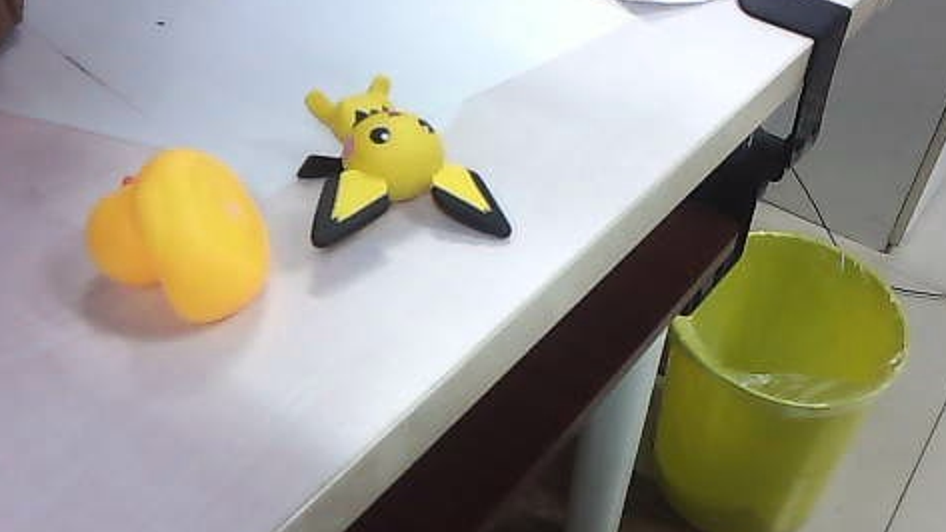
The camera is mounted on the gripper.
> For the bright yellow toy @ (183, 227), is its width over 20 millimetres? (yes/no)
Yes
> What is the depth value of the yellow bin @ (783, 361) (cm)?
110.1 centimetres
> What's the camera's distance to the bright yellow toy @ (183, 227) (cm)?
23.9 centimetres
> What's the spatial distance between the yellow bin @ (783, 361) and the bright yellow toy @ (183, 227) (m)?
0.941 metres
